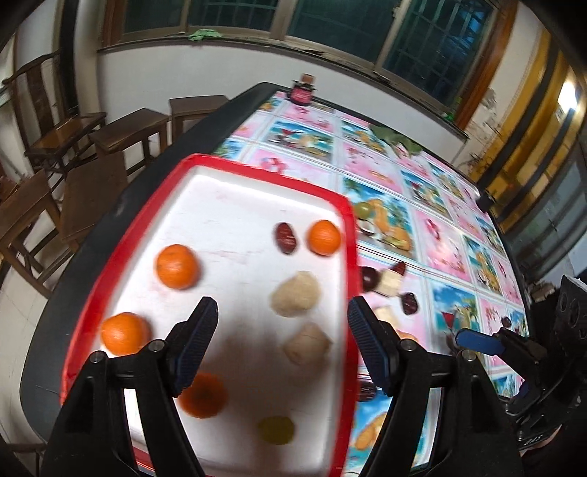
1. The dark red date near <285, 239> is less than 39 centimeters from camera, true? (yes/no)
Yes
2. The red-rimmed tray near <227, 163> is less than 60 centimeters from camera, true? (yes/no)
Yes
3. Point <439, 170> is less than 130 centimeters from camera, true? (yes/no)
Yes
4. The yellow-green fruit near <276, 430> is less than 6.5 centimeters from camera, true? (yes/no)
No
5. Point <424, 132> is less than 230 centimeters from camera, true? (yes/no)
Yes
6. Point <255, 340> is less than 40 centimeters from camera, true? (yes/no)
Yes
